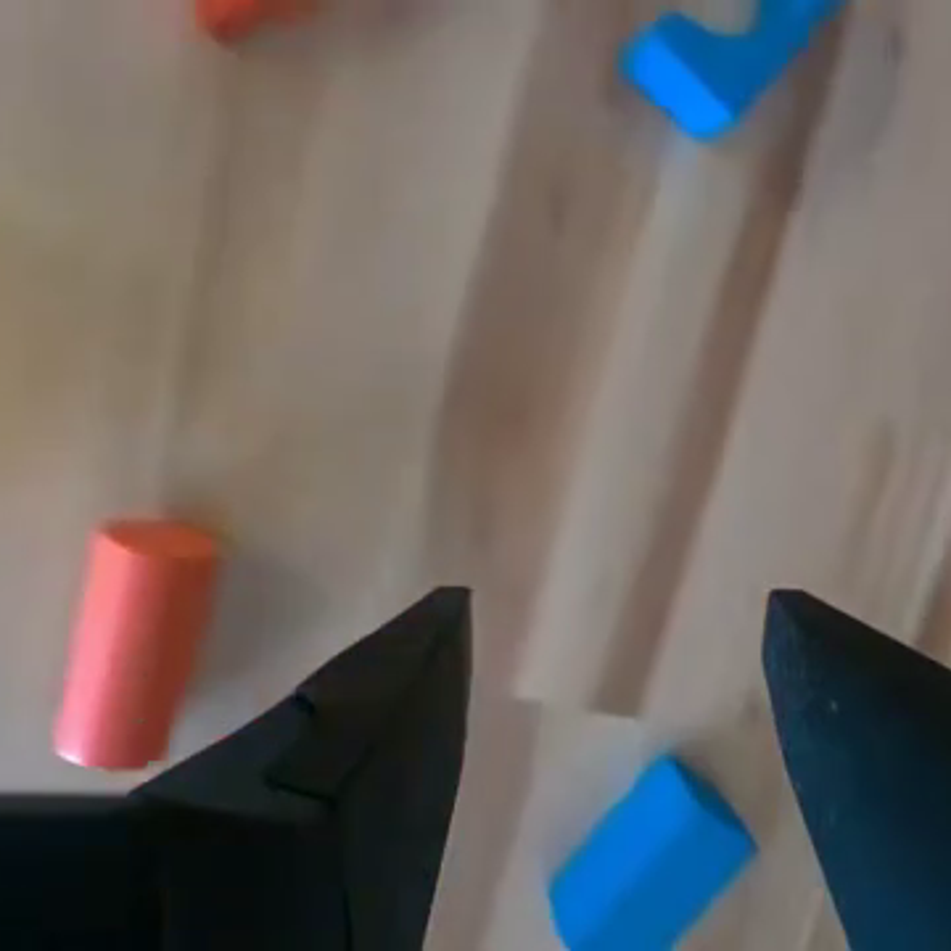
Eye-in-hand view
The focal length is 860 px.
Where does the blue block sit laterally compared with the fingertips? [meters] right 0.017 m
What's the vertical misalignment between the gripper heading and the red cylinder, seen in the wrist cam? [meters] down 0.055 m
Quick check: fingertips to the red cylinder, along the approach axis, how far? [meters] approximately 0.090 m
Please say if the red cylinder is on the left or right of the tool. left
